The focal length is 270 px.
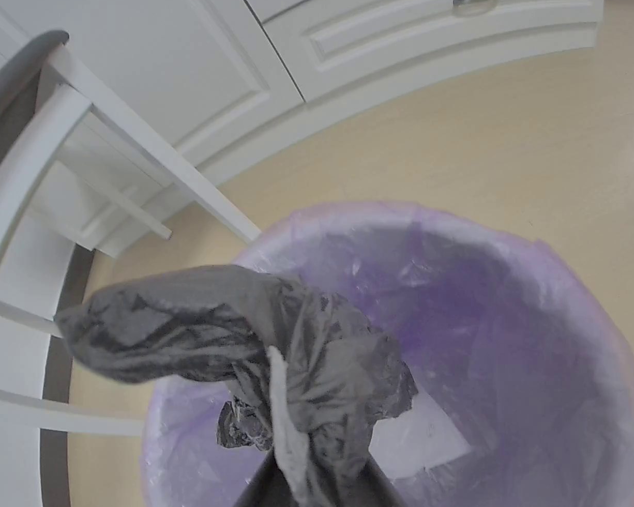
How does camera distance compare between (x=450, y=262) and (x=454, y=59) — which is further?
(x=454, y=59)

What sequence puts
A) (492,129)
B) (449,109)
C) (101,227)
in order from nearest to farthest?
(492,129) → (449,109) → (101,227)

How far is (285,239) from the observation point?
0.455 feet

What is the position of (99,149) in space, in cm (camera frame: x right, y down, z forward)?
(-48.5, -24.8, 48.3)

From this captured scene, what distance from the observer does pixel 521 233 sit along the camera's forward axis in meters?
0.314

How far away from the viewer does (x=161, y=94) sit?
0.441 m

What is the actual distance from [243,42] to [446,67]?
0.420m

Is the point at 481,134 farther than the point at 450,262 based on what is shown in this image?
Yes

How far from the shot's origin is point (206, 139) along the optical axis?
55.0 centimetres

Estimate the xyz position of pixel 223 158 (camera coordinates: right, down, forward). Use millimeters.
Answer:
(-221, -231, 611)

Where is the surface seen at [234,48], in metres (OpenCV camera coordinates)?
(-0.146, -0.373, 0.410)

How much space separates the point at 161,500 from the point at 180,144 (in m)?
0.628

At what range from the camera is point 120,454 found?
1.332 feet

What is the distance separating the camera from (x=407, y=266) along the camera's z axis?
0.433 ft

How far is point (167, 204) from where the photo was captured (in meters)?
0.683

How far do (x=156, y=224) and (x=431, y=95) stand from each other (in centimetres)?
71.4

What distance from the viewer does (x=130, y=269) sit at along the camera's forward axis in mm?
705

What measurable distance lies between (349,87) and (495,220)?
39.6cm

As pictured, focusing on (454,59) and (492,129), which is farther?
(454,59)

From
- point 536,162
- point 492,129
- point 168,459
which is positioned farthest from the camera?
point 492,129

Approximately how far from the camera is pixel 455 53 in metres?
0.466

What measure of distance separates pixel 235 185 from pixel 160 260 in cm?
27.9

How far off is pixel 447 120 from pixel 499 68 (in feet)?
0.784
